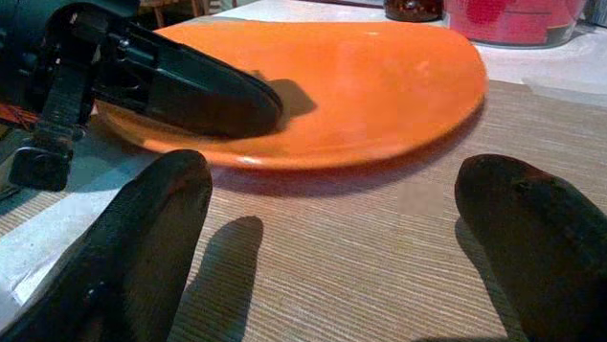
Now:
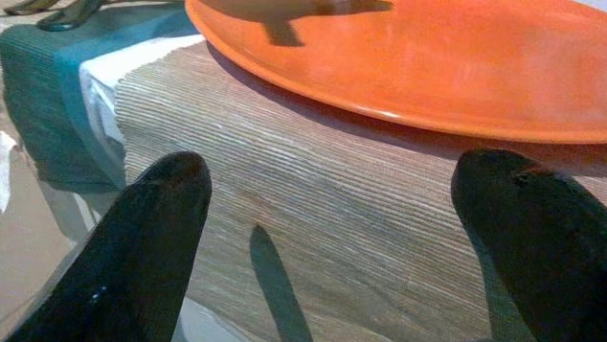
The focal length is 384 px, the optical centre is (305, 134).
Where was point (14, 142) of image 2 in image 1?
out of view
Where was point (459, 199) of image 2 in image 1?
on the gripper
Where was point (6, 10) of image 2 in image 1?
out of view
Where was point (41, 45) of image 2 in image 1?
out of view
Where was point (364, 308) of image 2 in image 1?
out of view
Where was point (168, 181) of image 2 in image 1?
on the gripper
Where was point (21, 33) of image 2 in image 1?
out of view
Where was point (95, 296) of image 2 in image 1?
on the gripper
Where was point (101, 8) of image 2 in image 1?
hidden
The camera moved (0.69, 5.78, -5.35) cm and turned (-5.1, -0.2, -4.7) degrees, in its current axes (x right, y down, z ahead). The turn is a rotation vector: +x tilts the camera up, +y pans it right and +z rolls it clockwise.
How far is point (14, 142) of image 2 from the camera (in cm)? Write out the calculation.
Same point in image 1: out of view, so can't triangulate
Estimated depth ≈ 21.6 cm
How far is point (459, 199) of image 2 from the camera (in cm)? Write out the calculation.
Same point in image 1: it moves with the camera, so can't triangulate
Estimated depth ≈ 10.0 cm
